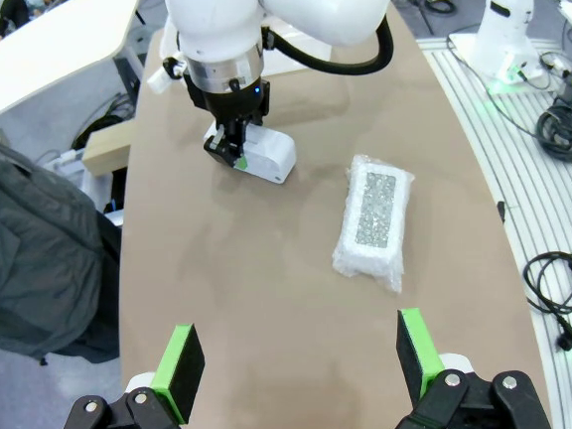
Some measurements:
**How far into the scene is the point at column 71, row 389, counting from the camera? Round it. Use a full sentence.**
The estimated depth of the point at column 71, row 389 from the camera is 130cm.

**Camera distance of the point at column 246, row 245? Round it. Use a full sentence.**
The point at column 246, row 245 is at a depth of 52cm.

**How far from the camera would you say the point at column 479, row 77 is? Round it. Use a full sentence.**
From where the picture was taken, the point at column 479, row 77 is about 79cm away.

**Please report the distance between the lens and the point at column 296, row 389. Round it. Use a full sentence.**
From the lens, the point at column 296, row 389 is about 42cm away.

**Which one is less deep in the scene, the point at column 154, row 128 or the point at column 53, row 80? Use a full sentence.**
Out of the point at column 154, row 128 and the point at column 53, row 80, closest to the camera is the point at column 154, row 128.

